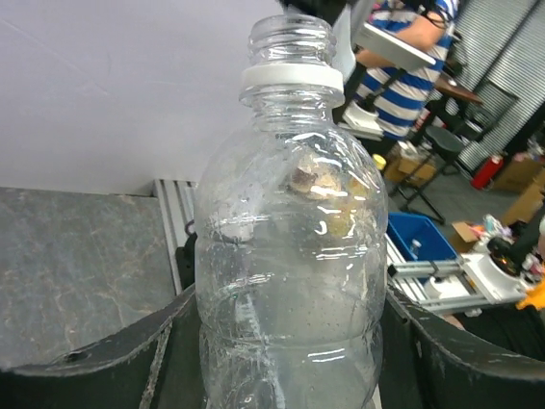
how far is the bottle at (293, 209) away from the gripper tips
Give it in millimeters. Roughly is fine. 64
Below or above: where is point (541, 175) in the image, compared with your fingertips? above
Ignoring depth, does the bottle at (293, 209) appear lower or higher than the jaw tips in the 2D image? higher
